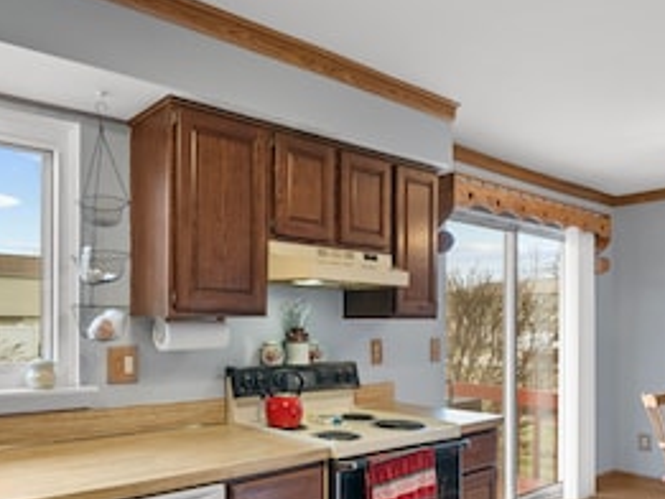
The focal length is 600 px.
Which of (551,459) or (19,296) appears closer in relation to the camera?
(19,296)

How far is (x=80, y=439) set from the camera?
1.91m

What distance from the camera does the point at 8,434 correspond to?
68.6 inches

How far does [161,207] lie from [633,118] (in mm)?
2693

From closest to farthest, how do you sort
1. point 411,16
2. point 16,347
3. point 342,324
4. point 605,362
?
point 16,347, point 411,16, point 342,324, point 605,362

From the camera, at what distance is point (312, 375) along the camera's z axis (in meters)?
2.69

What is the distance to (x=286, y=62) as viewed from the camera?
2.46m

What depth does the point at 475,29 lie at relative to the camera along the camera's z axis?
251cm

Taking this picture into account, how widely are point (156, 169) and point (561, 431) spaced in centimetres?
388

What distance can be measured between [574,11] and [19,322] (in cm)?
225

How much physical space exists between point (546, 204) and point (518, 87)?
1.49 meters

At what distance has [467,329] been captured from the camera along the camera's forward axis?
4074mm

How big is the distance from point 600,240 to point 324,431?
363 centimetres

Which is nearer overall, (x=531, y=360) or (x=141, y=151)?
(x=141, y=151)

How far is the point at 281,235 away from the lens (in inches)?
93.5

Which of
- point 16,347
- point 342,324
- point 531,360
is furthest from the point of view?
point 531,360

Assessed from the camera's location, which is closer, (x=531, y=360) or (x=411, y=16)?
(x=411, y=16)

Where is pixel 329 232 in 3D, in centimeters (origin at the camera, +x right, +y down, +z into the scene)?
(-4, -5, 258)

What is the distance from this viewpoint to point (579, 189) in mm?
5246

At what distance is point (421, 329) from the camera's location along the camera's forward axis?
3469 millimetres

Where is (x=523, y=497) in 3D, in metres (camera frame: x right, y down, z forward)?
(1.30, 1.80, 4.40)

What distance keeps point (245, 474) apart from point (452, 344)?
2.37 meters

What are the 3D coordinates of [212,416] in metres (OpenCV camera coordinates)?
(-0.50, 0.69, 2.33)
